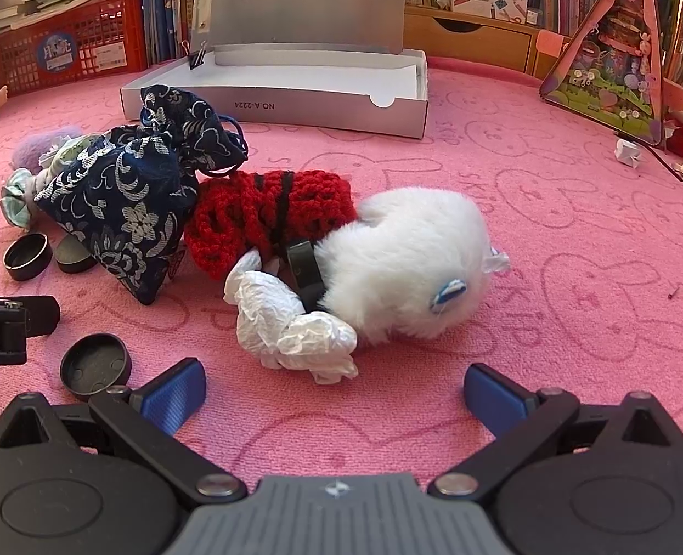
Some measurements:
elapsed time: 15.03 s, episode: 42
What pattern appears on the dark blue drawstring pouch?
The pouch bears a pale floral pattern with leaf-like shapes.
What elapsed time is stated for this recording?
15.03 s
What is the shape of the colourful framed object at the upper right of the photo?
Roughly triangular
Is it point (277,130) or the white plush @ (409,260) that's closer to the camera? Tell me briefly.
The white plush @ (409,260) is nearer.
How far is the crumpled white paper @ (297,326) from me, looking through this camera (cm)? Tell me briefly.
It's roughly 14.0 cm from the lens.
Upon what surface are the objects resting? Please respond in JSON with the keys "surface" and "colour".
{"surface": "fabric covering", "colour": "pink"}
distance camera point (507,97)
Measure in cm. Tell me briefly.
Close to 44.9 cm.
